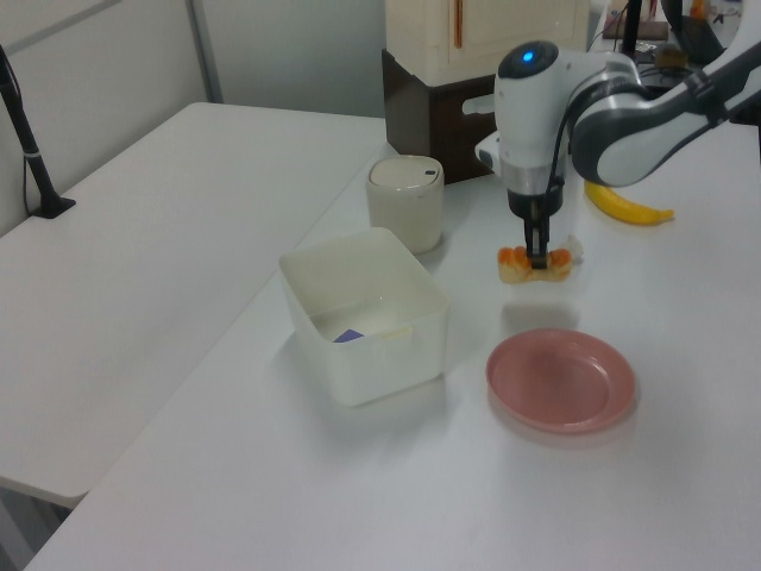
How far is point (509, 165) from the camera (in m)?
0.928
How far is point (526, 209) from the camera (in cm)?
98.1
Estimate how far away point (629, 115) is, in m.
0.784
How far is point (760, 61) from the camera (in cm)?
74.0
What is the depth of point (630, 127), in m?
0.781
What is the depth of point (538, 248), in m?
1.005
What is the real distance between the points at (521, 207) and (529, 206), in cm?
1.3
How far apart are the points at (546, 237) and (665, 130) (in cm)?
28.6
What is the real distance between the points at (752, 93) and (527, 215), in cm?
31.4
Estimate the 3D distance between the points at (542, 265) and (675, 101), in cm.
36.8
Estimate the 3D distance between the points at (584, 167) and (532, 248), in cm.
20.2
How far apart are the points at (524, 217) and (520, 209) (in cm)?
1.3
